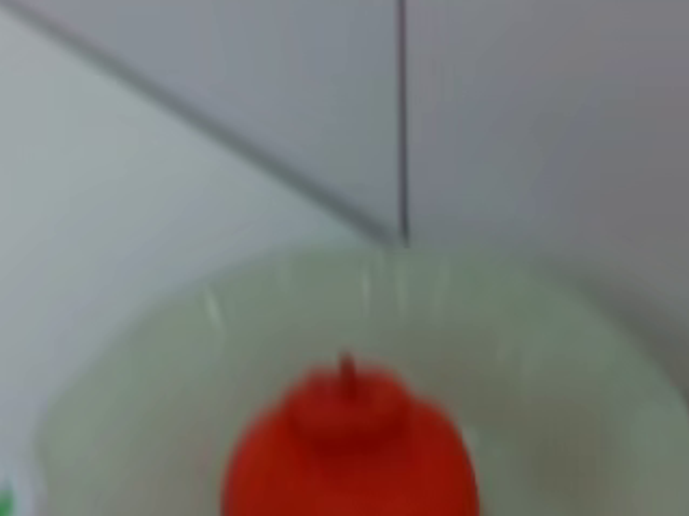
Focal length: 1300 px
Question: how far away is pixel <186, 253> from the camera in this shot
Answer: ~59.3 centimetres

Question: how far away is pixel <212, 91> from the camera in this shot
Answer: ~64.5 centimetres

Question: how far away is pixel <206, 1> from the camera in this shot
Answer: ~60.7 centimetres

